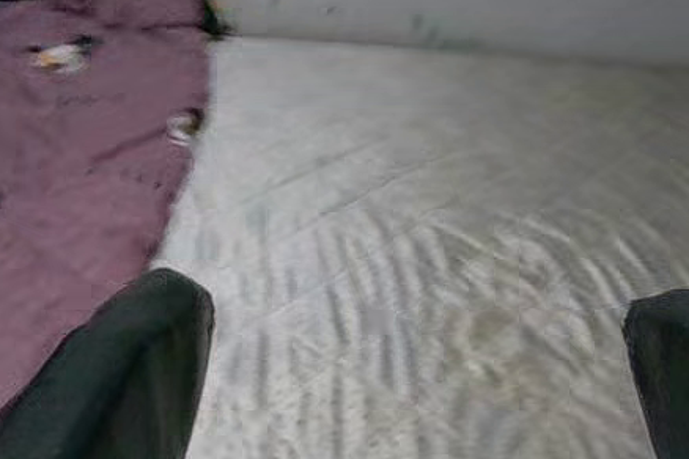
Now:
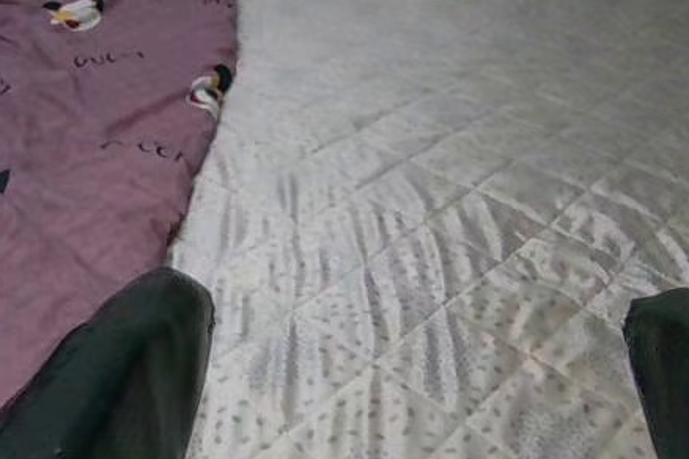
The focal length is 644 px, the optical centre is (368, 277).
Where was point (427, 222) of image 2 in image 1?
[382, 247]
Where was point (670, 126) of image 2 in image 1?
[595, 173]
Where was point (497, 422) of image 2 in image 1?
[443, 408]
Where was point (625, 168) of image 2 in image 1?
[555, 207]
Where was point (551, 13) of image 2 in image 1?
[492, 75]
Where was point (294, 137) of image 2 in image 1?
[263, 172]
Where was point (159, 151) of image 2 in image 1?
[140, 179]
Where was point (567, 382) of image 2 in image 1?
[503, 378]
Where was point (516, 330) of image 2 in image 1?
[459, 336]
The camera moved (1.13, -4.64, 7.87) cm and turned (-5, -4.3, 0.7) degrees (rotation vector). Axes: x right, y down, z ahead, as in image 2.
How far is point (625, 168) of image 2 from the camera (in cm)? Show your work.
Match in image 1: (555, 207)
Lens distortion: small
Without the rotation = (555, 207) rotated by (5, 4.3, -0.7) degrees = (610, 144)
Disparity in y = 144 − 168 = -24 px
Pixels from centre = 144 − 277 = -133 px
Depth = (focal length × move down − pixels from centre × move ahead) / disparity = (644 × (-4.64) − (-133) × 7.87) / (-24) = (-2988.16 − (-1046.71)) / (-24) = -1941.45 / (-24) = 80.9 cm
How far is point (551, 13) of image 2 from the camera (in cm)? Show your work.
Match in image 1: (492, 75)
Lens distortion: small
Without the rotation = (492, 75) rotated by (5, 4.3, -0.7) degrees = (545, 5)
Disparity in y = 5 − 13 = -8 px, too small to triangulate
Depth by eye ≈ 120.3 cm
